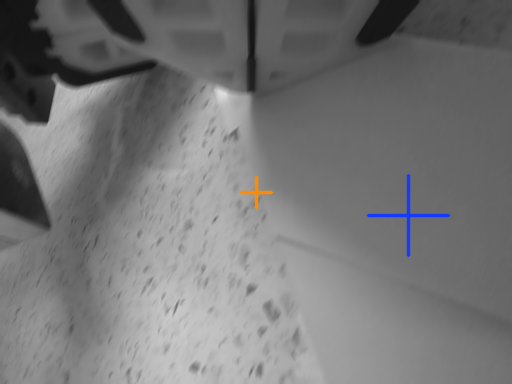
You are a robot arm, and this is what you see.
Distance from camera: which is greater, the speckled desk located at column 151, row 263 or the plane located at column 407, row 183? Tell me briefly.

I think the speckled desk.

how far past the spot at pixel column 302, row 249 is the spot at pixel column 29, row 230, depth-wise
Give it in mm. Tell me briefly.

29 mm.

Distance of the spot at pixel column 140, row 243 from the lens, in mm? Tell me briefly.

I'd say 112 mm.

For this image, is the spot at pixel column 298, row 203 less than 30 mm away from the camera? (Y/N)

N.

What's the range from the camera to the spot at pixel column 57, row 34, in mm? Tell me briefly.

The depth is 103 mm.

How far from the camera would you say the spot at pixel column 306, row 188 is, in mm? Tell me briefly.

The spot at pixel column 306, row 188 sits about 71 mm away.

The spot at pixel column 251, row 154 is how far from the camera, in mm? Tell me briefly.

Close to 85 mm.

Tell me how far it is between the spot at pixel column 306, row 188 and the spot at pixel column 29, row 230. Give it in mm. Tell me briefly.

Just about 89 mm.

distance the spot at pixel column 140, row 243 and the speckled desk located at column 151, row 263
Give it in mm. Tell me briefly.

About 12 mm, straight-line.

